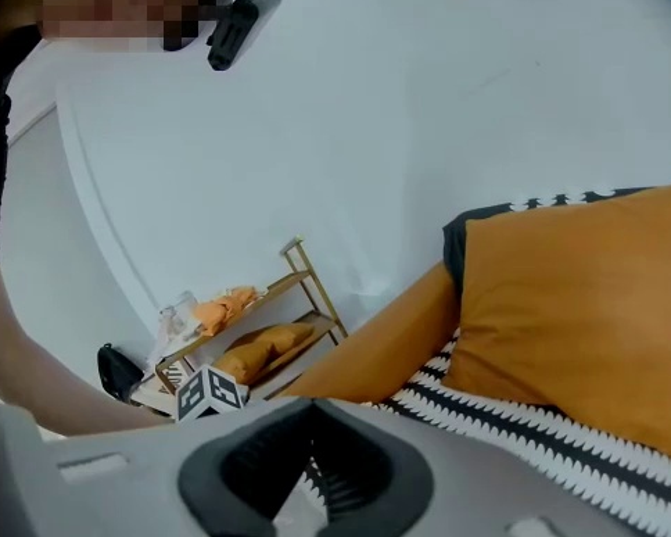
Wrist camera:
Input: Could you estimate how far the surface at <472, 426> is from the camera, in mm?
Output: The depth is 275 millimeters.
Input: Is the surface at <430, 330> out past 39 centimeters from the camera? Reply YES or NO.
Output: YES
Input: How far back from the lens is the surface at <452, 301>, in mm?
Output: I'd say 538 millimeters.
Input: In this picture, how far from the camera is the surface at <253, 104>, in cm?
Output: Roughly 103.5 centimeters from the viewpoint.
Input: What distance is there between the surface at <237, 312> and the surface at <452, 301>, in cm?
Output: Somewhere around 66.2 centimeters.
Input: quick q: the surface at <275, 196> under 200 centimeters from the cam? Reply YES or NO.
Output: YES
